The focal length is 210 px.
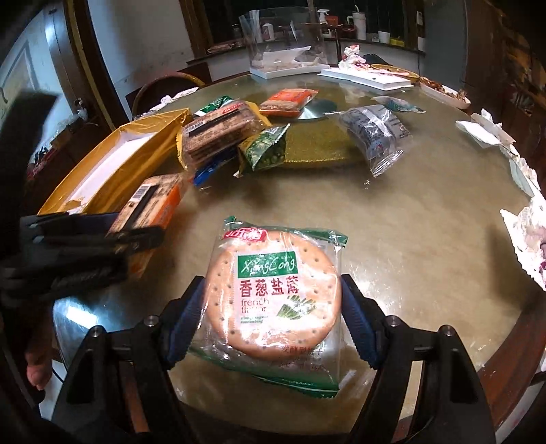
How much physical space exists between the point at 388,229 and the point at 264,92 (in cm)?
41.3

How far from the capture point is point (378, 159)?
0.582ft

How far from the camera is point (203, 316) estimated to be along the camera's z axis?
0.098 meters

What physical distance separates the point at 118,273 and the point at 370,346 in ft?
0.418

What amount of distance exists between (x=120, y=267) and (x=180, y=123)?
0.808 feet

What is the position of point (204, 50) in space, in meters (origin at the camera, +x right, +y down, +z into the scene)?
(-0.493, -1.310, 1.104)

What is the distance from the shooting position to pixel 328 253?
12.0 cm

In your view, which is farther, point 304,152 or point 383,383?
point 304,152

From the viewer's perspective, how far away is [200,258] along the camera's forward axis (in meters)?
0.193

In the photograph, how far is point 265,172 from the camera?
0.256 m

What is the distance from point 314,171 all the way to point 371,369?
0.214 meters

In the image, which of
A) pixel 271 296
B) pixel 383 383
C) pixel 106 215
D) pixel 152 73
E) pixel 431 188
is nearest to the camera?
pixel 383 383

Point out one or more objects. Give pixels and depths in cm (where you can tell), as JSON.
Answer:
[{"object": "dark clear bag", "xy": [375, 133]}, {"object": "round green-wrapped cracker pack", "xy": [273, 294], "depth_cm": 10.1}, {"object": "green pea bag", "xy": [266, 154], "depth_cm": 16.9}, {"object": "orange pack", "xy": [290, 99], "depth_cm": 29.4}, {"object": "gold box", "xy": [113, 178], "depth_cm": 18.3}]

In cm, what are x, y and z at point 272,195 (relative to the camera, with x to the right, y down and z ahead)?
(0.2, -3.3, 22.9)

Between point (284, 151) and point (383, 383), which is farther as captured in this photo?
point (284, 151)

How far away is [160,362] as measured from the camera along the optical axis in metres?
0.052

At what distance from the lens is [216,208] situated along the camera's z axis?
231 millimetres

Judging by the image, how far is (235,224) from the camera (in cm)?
13.1
